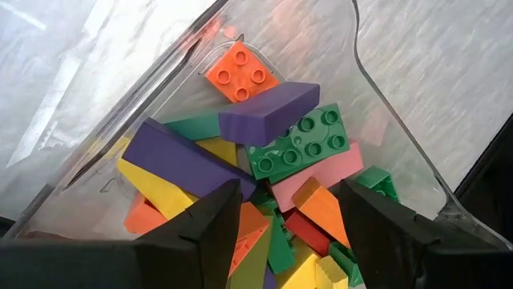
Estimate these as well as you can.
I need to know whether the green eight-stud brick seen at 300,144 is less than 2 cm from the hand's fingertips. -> Nope
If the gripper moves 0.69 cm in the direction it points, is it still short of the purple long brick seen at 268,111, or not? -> Yep
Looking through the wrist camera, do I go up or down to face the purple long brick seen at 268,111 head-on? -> Up
